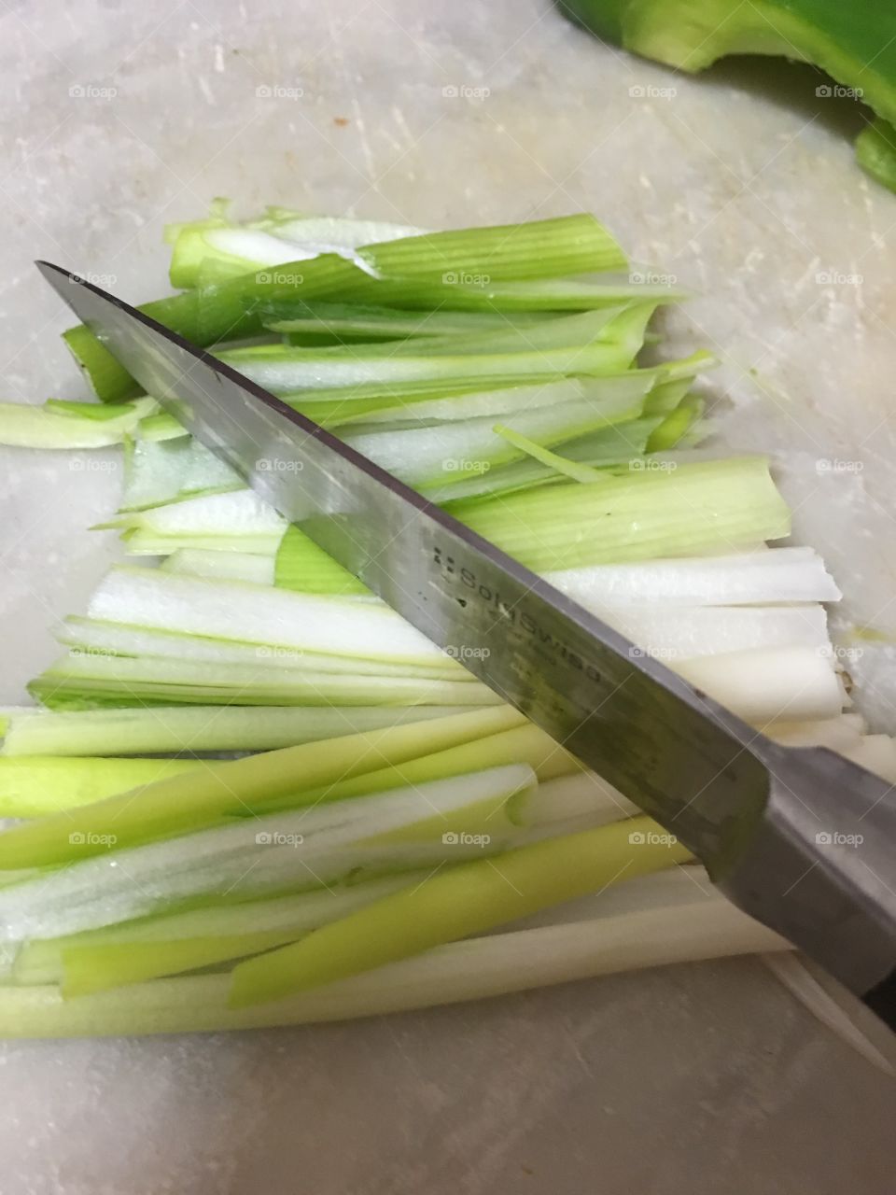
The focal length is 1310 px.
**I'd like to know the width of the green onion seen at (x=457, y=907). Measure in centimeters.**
0.9

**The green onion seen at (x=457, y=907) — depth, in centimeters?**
16.2

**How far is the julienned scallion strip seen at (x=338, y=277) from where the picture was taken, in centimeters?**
18.9

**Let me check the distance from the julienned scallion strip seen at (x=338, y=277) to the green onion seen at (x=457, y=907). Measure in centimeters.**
9.0

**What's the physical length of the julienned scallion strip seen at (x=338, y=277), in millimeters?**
80

